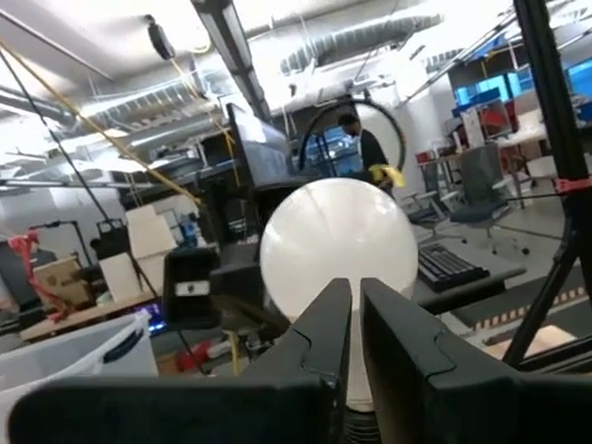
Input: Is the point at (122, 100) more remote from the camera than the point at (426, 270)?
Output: Yes
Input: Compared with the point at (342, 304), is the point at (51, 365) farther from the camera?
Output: Yes
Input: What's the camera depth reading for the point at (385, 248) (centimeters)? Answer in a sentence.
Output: I'd estimate 13.2cm.
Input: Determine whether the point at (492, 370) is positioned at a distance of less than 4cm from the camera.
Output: No
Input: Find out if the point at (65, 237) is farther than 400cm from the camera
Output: Yes
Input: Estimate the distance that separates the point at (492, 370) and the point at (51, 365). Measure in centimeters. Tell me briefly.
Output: ~112.1cm
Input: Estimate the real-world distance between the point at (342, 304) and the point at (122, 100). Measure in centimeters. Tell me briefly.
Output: 538.1cm or so.
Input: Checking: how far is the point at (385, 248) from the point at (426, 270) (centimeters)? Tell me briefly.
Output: About 115.6cm apart.
